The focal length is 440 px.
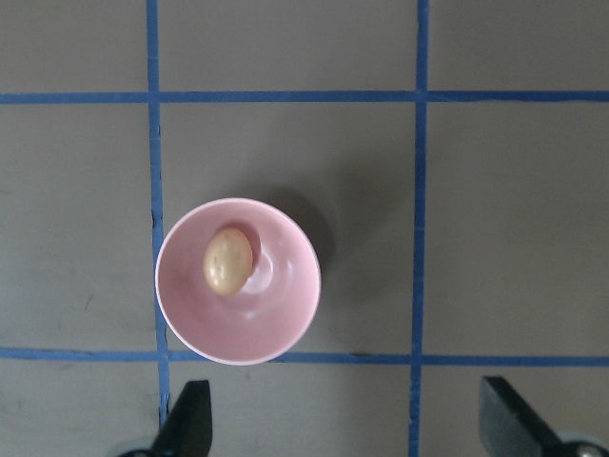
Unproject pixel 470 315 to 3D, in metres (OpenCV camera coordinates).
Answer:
(0.150, 0.081, 0.407)

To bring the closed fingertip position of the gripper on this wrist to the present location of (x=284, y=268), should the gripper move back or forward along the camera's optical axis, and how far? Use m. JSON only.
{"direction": "forward", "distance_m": 0.240}

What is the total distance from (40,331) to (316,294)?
27.9 cm

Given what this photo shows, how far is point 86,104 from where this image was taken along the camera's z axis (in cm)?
40.3

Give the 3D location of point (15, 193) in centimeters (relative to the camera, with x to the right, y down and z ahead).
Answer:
(-27.6, -3.2, 41.3)

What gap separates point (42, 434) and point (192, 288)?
223 mm

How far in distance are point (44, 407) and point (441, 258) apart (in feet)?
1.349

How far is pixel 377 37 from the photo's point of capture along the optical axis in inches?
15.26

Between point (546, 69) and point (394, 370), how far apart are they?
304 mm

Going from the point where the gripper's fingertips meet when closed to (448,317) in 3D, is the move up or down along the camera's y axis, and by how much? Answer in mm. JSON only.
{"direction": "down", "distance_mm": 25}

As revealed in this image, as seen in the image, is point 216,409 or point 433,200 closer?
point 433,200

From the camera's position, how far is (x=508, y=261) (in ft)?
1.316

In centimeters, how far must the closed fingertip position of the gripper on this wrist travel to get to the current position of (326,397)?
28.0

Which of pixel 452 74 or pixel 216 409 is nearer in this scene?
pixel 452 74

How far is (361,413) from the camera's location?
1.378 feet

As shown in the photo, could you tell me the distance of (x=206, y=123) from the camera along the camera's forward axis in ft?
1.314

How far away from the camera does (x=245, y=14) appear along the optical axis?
1.279 feet

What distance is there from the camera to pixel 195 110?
1.312ft

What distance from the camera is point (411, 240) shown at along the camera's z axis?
40.3cm

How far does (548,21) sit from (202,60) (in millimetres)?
306

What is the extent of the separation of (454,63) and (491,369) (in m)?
0.282

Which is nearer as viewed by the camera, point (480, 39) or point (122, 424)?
point (480, 39)

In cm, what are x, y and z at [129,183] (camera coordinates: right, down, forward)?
(-16.6, -4.1, 40.8)

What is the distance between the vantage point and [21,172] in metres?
0.411

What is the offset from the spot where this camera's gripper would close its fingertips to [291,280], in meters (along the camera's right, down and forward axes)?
(-0.027, -0.011, 0.235)
